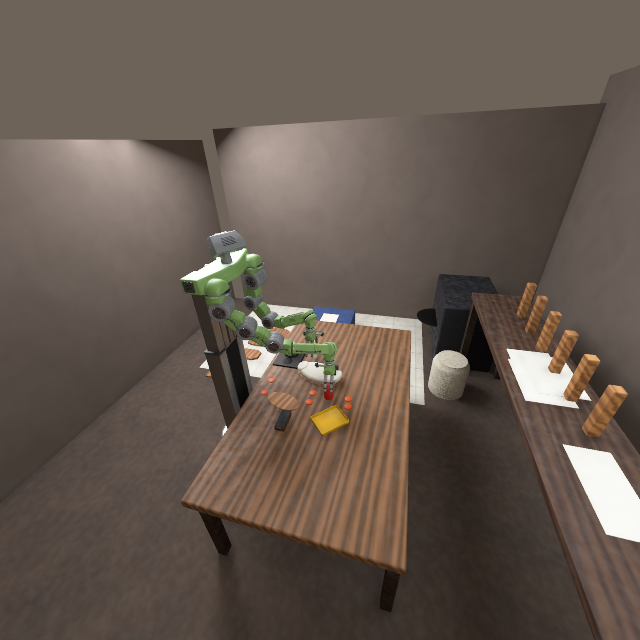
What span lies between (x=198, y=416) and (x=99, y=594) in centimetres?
124.1

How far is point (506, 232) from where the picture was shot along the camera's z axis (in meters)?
3.18

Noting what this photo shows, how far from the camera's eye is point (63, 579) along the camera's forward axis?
1.69 meters

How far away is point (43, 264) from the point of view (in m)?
2.18

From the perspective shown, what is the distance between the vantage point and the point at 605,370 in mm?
2172

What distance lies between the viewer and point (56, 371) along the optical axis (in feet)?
7.67

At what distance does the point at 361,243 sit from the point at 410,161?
3.329 feet

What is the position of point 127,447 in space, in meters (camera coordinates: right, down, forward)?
(-1.596, 1.057, 2.429)

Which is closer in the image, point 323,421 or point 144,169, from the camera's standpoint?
point 323,421

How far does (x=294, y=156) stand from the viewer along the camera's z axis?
336.4 centimetres

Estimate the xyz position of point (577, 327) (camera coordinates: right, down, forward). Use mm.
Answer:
(2250, 66, 2560)

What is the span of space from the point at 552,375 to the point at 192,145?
4.17 m

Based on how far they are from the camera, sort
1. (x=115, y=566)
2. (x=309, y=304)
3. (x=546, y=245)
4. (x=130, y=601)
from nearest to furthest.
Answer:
(x=130, y=601) < (x=115, y=566) < (x=546, y=245) < (x=309, y=304)

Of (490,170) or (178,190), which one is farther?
(178,190)

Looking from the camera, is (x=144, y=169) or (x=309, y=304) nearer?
(x=144, y=169)

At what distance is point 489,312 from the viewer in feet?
7.73

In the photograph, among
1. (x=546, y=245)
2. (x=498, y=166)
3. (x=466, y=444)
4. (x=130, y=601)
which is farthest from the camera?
(x=546, y=245)

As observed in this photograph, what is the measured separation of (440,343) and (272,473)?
220.2 cm

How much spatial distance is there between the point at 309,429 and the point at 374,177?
110.29 inches

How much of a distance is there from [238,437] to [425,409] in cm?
174.9

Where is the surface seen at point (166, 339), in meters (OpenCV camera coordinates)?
(-1.800, 0.229, 3.436)

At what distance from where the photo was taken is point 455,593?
1569 mm

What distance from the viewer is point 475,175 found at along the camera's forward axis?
3.00 metres
